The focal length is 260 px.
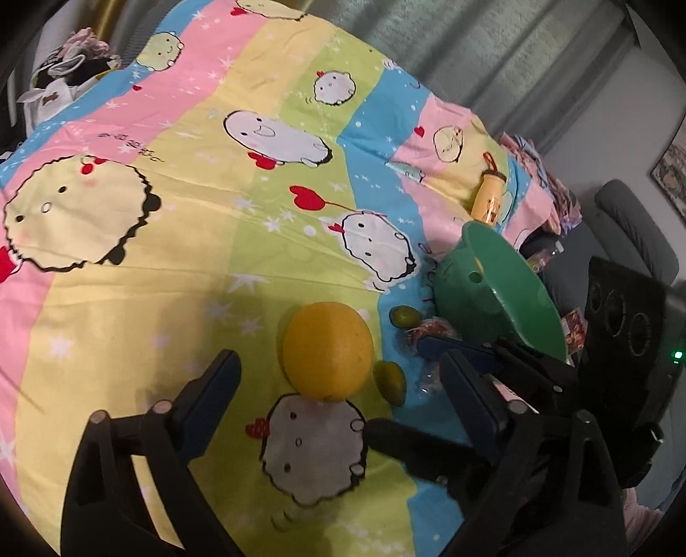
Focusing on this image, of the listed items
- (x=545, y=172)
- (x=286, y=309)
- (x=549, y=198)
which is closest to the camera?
(x=286, y=309)

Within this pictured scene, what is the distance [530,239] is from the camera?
80.2cm

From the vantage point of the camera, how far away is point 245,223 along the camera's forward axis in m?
0.198

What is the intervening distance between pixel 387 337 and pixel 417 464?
0.425 ft

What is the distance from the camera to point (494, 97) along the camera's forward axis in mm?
818

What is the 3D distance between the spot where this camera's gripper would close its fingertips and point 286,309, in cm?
5.9

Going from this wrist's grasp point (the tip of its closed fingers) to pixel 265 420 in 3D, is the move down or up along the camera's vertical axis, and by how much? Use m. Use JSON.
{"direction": "down", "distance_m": 0.041}

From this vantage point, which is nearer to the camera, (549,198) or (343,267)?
(343,267)

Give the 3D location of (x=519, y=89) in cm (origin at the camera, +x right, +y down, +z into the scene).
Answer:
(81.2, -88.1, 76.5)

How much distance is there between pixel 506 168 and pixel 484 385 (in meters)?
0.749

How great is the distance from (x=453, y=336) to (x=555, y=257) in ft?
2.642

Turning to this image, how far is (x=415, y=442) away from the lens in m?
0.086

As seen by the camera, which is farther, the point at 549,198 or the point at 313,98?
the point at 549,198

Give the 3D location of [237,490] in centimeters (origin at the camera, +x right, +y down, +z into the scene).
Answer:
(-5.1, 10.1, 8.8)

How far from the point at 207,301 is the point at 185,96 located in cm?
34.8

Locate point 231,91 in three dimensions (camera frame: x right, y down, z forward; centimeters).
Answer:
(-18.8, -31.4, 32.5)

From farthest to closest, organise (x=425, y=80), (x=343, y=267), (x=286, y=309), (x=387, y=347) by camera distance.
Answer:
1. (x=425, y=80)
2. (x=343, y=267)
3. (x=387, y=347)
4. (x=286, y=309)

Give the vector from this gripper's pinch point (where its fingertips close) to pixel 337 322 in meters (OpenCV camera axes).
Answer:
(-0.003, -0.013, 0.003)

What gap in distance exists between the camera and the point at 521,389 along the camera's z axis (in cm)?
12.7

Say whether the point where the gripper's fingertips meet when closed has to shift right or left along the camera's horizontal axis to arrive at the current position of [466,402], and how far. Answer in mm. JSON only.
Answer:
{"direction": "right", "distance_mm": 45}

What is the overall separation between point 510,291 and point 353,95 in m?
0.432

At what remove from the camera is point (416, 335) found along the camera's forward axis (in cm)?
20.6

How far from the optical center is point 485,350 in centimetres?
15.3

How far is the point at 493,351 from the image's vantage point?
0.497ft

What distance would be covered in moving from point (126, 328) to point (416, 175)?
1.904 ft

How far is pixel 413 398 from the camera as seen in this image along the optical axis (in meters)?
0.181
